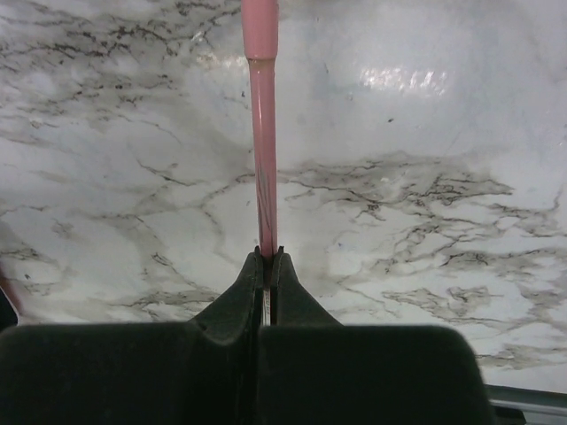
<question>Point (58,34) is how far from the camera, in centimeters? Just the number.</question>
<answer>13.6</answer>
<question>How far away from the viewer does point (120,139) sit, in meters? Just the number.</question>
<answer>0.166</answer>
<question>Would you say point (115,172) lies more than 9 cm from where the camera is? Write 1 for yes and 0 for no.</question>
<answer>1</answer>
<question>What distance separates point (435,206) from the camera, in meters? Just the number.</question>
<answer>0.179</answer>
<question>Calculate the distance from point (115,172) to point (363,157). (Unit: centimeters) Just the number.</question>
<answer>12.6</answer>
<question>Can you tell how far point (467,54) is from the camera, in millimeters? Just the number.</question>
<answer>130</answer>
